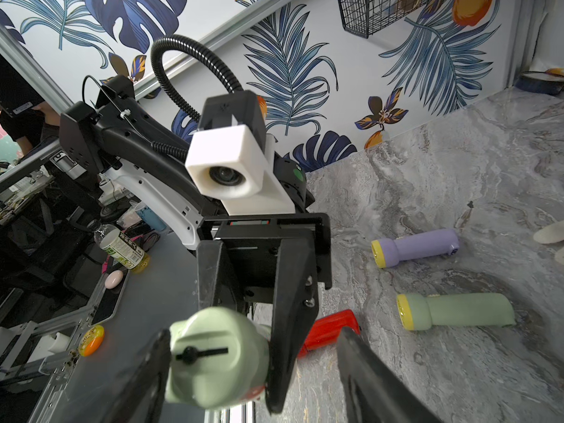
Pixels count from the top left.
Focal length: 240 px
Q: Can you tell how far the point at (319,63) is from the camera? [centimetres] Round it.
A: 59
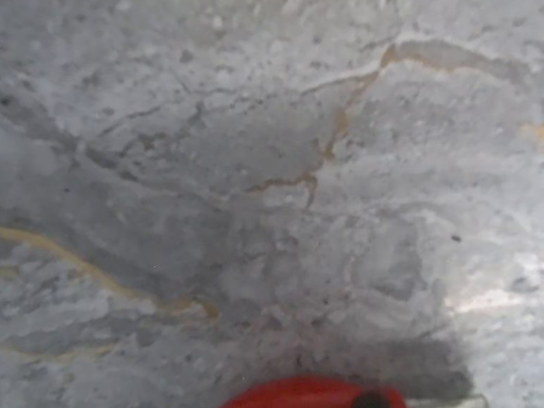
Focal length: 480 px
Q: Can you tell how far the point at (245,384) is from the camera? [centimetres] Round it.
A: 9
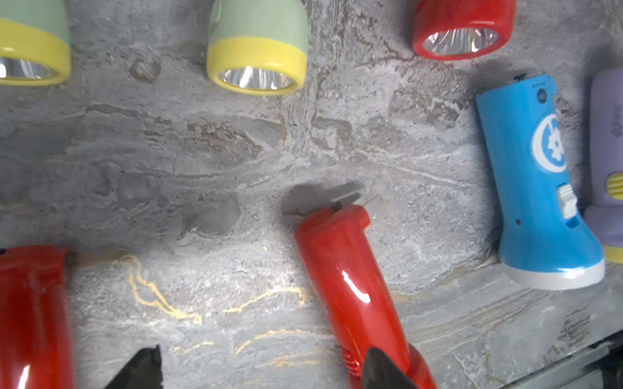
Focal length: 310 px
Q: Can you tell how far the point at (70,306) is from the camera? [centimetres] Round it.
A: 14
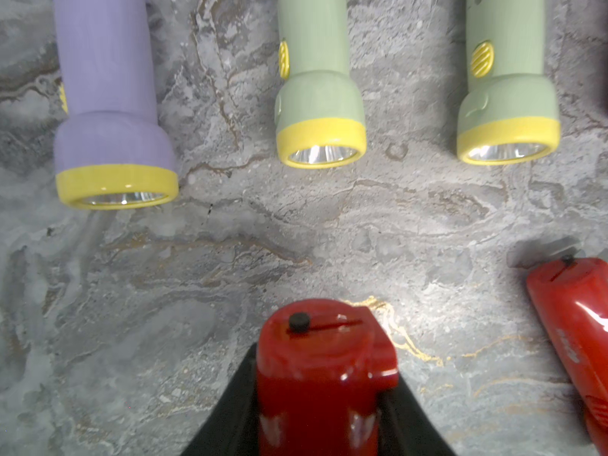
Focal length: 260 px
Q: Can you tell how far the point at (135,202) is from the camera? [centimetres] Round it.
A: 14
